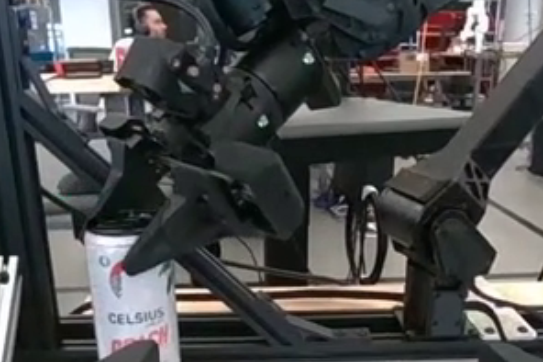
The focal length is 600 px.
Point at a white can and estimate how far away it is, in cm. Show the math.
Position in the image: (134, 300)
Opposite edges: (96, 335), (177, 326)
Span in pixels = √((177 - 96)² + (335 - 326)²) = 81 px
Physical span ≈ 5.6 cm
Depth = focal length × physical span / span in pixels = 600 × 5.6 / 81 = 41.5 cm
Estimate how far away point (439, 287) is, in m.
0.52
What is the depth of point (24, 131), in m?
0.46
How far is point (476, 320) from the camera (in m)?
0.56
